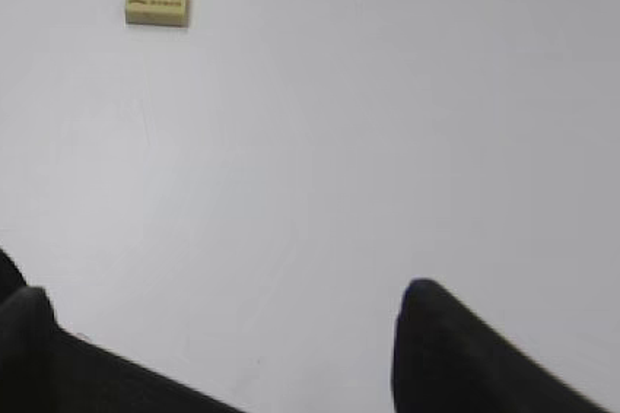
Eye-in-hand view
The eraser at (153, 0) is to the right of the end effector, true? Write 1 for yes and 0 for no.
0
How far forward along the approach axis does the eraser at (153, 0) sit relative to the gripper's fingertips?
Roughly 27.5 cm ahead of the tips.
